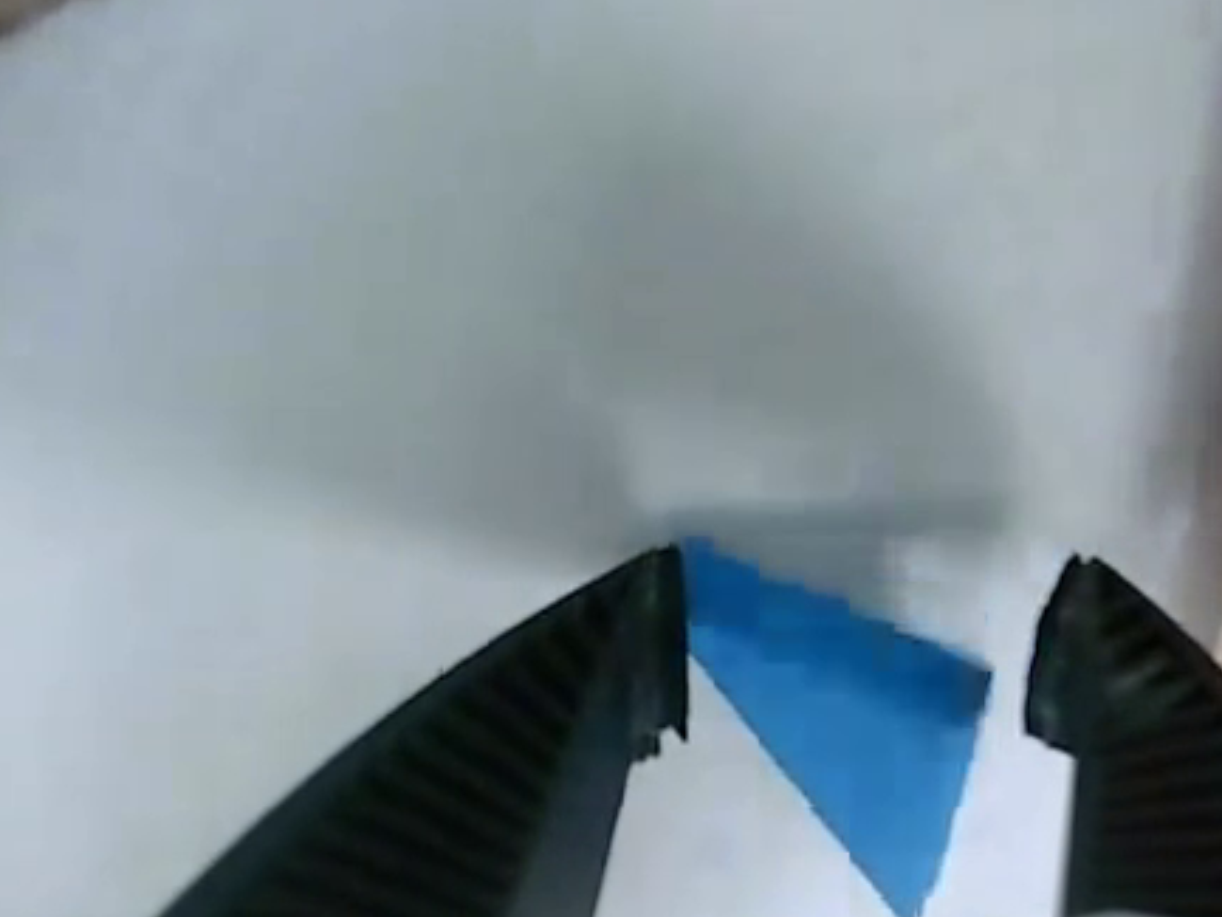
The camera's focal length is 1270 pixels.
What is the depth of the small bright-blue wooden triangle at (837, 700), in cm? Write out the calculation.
Actual span ≈ 1.9 cm
Endpoints: (767, 757), (922, 634)
Apparent span = √((922 - 767)² + (757 - 634)²) = 198 px
Distance from the camera = focal length · actual span / apparent span = 1270 · 1.9 / 198 = 12.2 cm
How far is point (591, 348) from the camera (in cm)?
11.8
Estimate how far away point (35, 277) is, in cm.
11.2
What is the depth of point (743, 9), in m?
0.110
